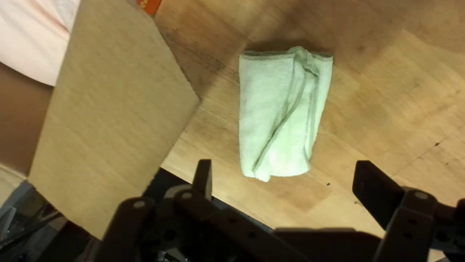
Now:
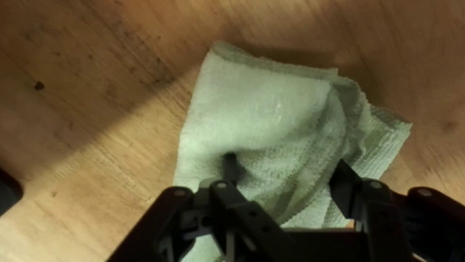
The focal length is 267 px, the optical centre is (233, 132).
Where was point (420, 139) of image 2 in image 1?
[348, 60]
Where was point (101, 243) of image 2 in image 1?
[212, 151]
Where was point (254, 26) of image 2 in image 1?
[252, 33]
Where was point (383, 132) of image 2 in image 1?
[321, 64]
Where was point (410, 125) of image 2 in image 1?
[331, 57]
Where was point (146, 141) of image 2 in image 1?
[220, 96]
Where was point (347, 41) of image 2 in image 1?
[295, 26]
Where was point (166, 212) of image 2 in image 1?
on the gripper
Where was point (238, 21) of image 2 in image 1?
[245, 33]
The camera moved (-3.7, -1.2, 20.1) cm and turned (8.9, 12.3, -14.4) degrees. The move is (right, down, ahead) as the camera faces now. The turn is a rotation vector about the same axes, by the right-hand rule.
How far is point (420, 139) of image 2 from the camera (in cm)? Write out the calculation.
Match in image 1: (348, 60)
Lens distortion: small
With the camera's turn undone = (348, 60) rotated by (-8.9, -12.3, 14.4) degrees = (292, 127)
Parallax in x = 292 − 420 = -128 px
Pixels from centre = 292 − 233 = 59 px
Depth = (focal length × move right − pixels from centre × move ahead) ÷ parallax = (267 × (-3.7) − 59 × 20.1) ÷ (-128) = (-987.9 − 1185.9) ÷ (-128) = -2173.8 ÷ (-128) = 17.0 cm
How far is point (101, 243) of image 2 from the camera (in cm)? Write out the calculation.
Match in image 1: (212, 151)
Lens distortion: small
With the camera's turn undone = (212, 151) rotated by (-8.9, -12.3, 14.4) degrees = (142, 181)
Parallax in y = 181 − 243 = -62 px
Pixels from centre = 181 − 132 = 49 px
Depth = (focal length × move down − pixels from centre × move ahead) ÷ parallax = (267 × (-1.2) − 49 × 20.1) ÷ (-62) = (-320.4 − 984.9) ÷ (-62) = -1305.3 ÷ (-62) = 21.1 cm
